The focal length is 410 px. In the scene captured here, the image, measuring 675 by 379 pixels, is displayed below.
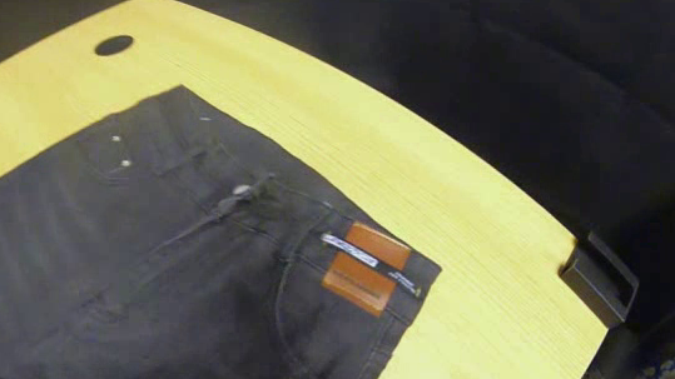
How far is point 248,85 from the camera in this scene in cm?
39.3

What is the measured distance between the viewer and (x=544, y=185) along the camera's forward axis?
0.833 m

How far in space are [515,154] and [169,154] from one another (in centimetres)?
74.5

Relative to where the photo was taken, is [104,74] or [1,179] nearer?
[1,179]

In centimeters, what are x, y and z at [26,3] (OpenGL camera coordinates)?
(-37.8, 31.7, -36.7)

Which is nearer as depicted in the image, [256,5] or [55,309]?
[55,309]

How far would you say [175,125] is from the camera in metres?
0.332

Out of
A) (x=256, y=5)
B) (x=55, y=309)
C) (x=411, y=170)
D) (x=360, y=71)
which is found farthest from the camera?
(x=360, y=71)

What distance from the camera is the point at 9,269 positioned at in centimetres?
21.3

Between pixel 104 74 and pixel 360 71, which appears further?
pixel 360 71

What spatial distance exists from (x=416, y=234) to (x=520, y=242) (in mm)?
100

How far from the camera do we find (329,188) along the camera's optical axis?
1.012ft

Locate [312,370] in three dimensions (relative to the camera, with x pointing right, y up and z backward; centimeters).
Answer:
(-0.9, -11.6, -20.7)

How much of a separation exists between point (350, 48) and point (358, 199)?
58.9 cm

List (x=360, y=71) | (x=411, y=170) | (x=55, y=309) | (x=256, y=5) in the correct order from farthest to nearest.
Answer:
(x=360, y=71) → (x=256, y=5) → (x=411, y=170) → (x=55, y=309)

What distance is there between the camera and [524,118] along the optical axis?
75.2 cm

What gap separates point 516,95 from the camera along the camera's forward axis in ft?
2.392

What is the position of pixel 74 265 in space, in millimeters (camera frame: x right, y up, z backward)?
(-179, -58, -226)

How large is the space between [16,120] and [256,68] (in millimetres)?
274

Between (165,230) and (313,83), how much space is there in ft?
0.791

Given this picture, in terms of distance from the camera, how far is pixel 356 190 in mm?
321

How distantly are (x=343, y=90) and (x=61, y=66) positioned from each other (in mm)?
345

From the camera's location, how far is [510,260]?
0.993 feet
